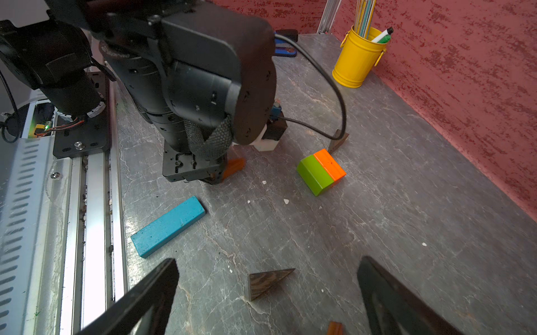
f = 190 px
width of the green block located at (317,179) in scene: 4 cm
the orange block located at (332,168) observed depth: 33 cm
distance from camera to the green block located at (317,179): 32 cm
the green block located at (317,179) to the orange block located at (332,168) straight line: 4 cm
